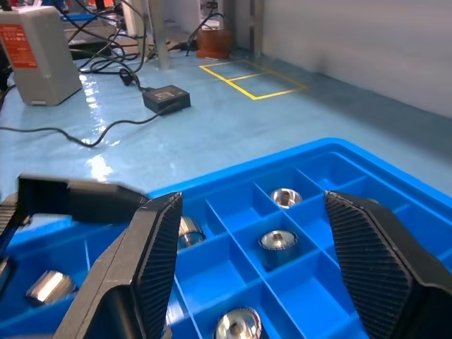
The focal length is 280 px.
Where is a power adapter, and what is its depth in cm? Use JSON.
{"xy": [157, 99], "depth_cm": 55.8}
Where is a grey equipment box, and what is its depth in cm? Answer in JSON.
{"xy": [32, 33], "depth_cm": 52.6}
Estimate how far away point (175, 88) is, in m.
0.604
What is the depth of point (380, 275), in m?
0.070
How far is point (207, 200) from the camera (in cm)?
27.7
